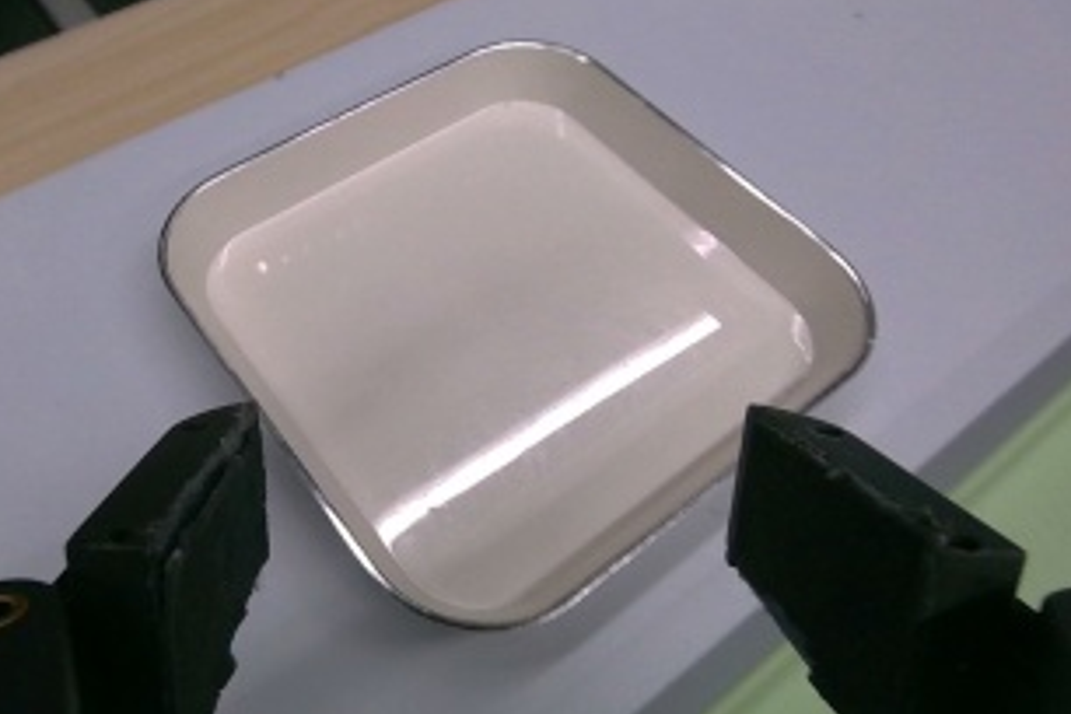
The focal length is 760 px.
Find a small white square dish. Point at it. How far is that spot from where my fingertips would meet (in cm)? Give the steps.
Where the fingertips would meet: at (499, 456), depth ≈ 11.4 cm
Small white square dish: at (516, 316), depth ≈ 22.2 cm
Ahead = object depth − fingertip depth = 22.2 − 11.4 = 10.8 cm
Right of the fingertips ≈ 1.4 cm
Down from the fingertips ≈ -3.4 cm
Straight-line distance = √(ahead² + right² + down²) = √(10.8² + 1.4² + (-3.4)²) = 11.4 cm
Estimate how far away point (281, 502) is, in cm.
19.5
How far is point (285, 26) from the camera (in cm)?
29.8
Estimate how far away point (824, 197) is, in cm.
24.5
